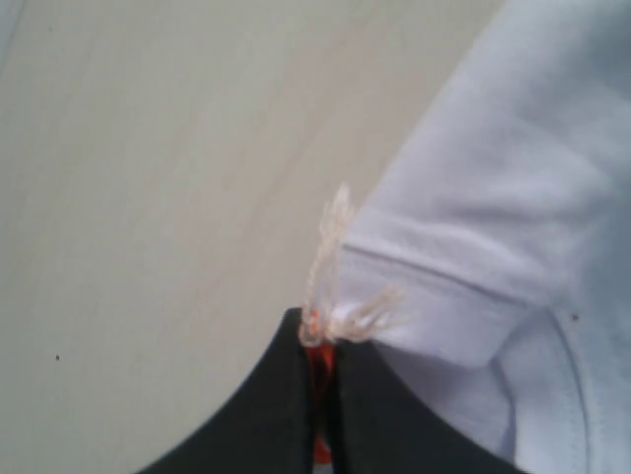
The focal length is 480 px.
Has the spot at (189,80) got more than 20 in of space between it and the camera? (yes/no)
no
Please give distance of the spot at (37,221) from the spot at (119,118). In inches, please.
4 in
Where along the depth axis is the spot at (37,221), counting from the camera? In inches, please.
13 in
At what distance from the camera does the spot at (119,118) appear? In inches, please.
12 in
i need the depth for the spot at (53,261)
In inches, please.
13 in
Can you tell how far the spot at (324,324) is from the camera? In inches, please.
4 in
